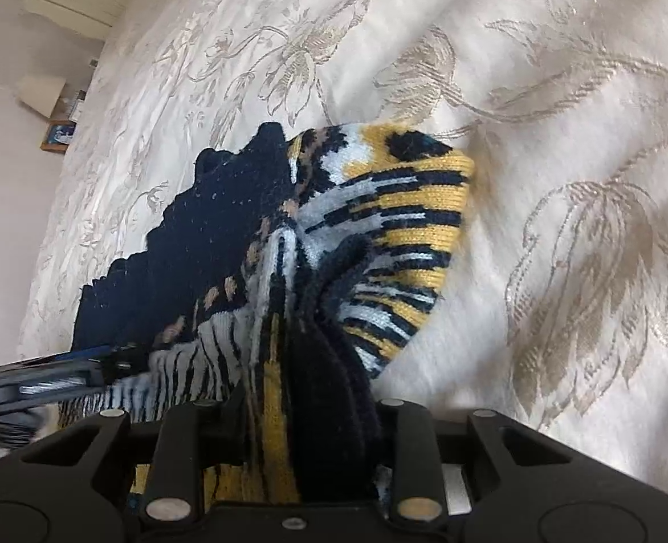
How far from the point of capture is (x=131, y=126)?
0.512 meters

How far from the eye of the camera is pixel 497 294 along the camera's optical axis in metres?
0.107

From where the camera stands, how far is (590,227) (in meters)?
0.091

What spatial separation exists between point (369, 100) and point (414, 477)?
144 millimetres

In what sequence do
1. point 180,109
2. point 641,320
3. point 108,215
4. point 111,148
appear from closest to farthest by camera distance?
point 641,320 → point 180,109 → point 108,215 → point 111,148

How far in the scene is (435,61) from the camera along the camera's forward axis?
0.142 metres

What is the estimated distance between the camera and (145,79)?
1.838 feet

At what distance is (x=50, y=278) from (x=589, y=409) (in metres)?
0.874

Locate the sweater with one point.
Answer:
(308, 278)

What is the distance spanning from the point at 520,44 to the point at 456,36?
0.030 m

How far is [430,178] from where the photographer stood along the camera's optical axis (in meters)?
0.125

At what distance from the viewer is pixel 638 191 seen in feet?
0.266

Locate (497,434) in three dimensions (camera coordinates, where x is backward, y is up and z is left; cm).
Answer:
(-7.8, -3.3, -3.4)

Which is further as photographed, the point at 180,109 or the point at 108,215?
the point at 108,215

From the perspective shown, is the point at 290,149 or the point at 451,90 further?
the point at 290,149

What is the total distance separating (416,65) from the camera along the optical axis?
0.490 feet

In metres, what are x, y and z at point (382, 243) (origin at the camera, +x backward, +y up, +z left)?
(-0.122, 0.008, -0.014)
